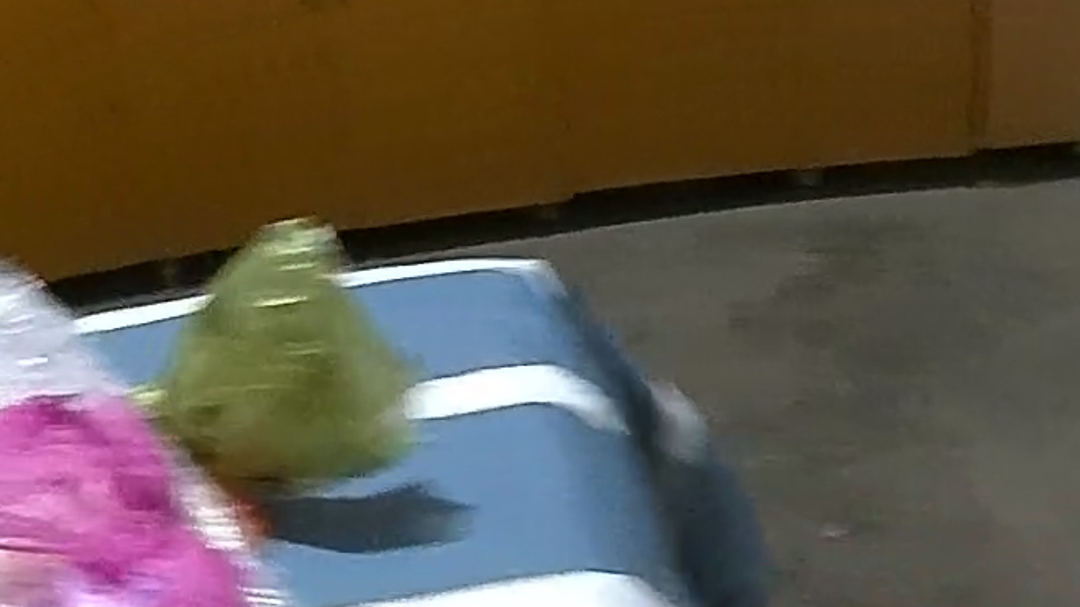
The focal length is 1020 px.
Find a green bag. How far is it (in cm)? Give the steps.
Position in the image: (289, 387)
Edges: (215, 277), (331, 479)
Span in the image = √((331 - 215)² + (479 - 277)²) = 233 px
Physical span ≈ 7.6 cm
Distance from the camera = focal length · physical span / span in the image = 1020 · 7.6 / 233 = 33.3 cm
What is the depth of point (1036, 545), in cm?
97.3
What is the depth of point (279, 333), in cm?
31.0
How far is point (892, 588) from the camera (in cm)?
96.4
